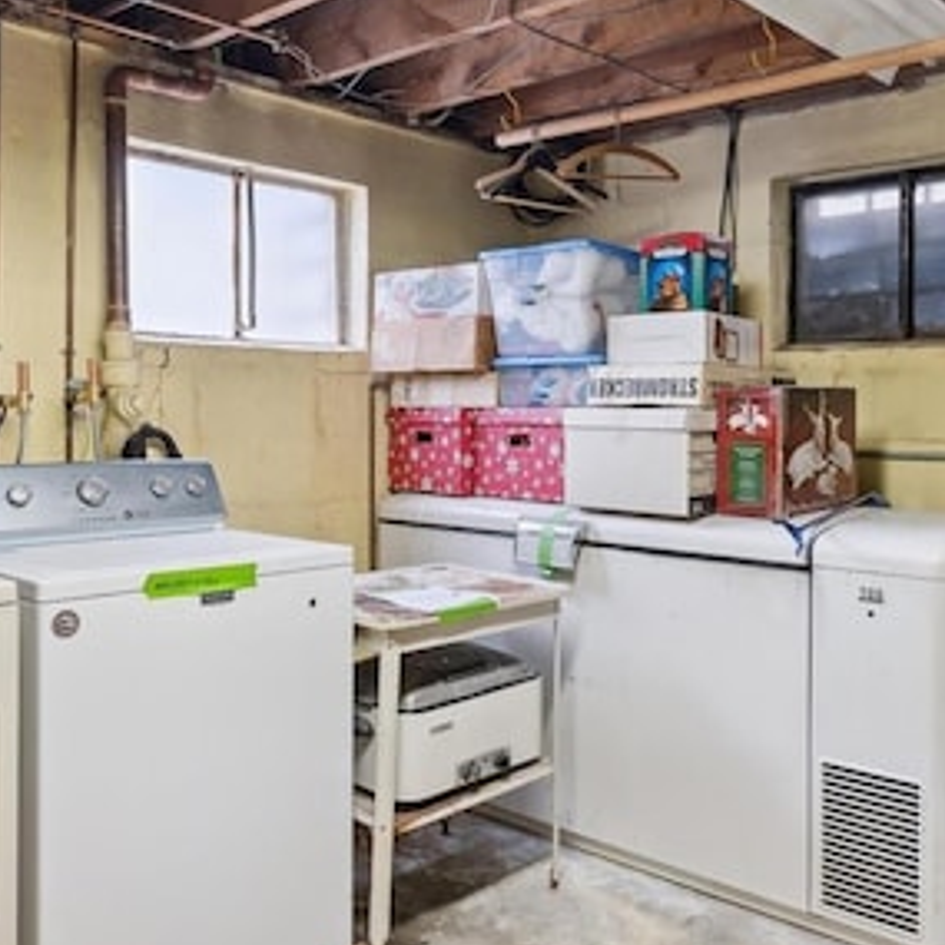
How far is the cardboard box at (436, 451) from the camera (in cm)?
355.5
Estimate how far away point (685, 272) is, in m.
3.338
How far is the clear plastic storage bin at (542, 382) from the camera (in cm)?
333.6
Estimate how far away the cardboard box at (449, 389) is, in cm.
353.1
